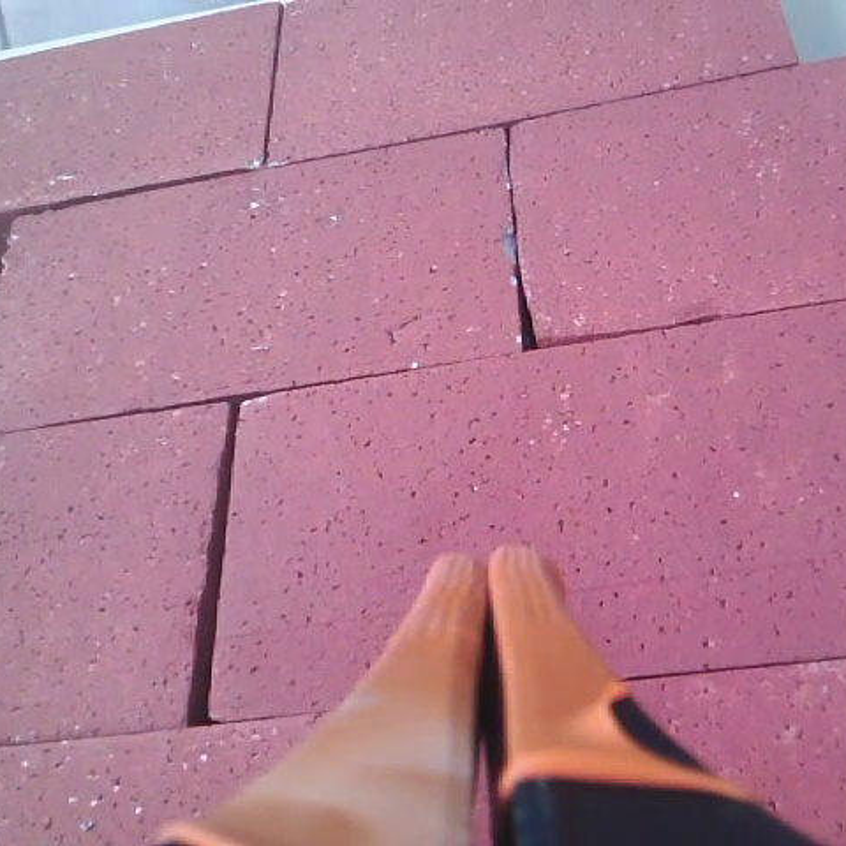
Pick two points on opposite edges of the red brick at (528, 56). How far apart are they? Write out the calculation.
Actual size ≈ 24.5 cm
Endpoints: (277, 83), (787, 29)
Size in the image = √((787 - 277)² + (83 - 29)²) = 513 px
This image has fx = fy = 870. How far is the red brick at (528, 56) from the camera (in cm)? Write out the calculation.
Depth = focal length × actual size / size in the image = 870 × 24.5 / 513 = 41.5 cm
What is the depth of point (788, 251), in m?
0.326
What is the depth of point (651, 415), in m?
0.303
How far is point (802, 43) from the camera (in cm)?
44.5
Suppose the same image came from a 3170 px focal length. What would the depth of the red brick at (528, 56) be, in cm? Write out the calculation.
Depth = focal length × actual size / size in the image = 3170 × 24.5 / 513 = 151.4 cm
